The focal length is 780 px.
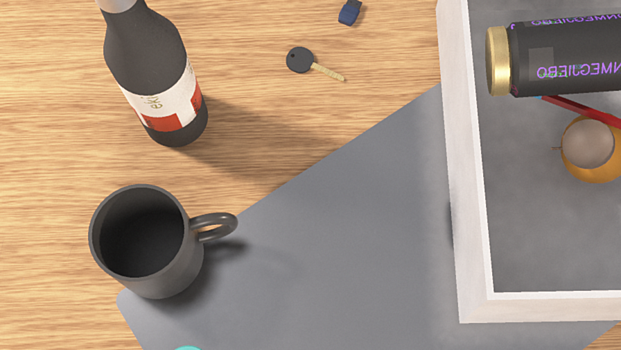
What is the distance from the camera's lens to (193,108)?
26.13 inches

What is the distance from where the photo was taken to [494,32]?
0.609 meters

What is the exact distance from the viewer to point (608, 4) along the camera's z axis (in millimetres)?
738

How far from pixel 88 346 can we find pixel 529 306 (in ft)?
1.189

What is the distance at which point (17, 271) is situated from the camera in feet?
2.228

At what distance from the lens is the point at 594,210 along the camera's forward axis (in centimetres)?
68.1

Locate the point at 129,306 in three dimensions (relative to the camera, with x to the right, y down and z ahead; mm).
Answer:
(-155, 112, 666)

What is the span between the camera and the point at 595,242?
2.204 feet

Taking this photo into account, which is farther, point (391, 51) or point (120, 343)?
point (391, 51)

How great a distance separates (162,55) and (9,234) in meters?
0.243

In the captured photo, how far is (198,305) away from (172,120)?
15.9cm

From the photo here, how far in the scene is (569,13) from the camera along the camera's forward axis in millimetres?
742

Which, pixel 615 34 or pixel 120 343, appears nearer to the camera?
pixel 615 34

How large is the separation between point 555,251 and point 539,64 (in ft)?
0.561

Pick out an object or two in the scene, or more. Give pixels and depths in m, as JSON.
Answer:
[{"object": "jar", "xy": [554, 56], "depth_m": 0.593}, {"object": "mug", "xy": [152, 239], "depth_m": 0.680}, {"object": "key", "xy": [307, 63], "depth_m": 0.732}, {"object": "plug", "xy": [349, 12], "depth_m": 0.745}]

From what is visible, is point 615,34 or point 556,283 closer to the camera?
point 615,34

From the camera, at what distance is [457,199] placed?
2.135 ft

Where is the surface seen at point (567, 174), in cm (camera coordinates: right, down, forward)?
(22.9, 0.0, 69.2)
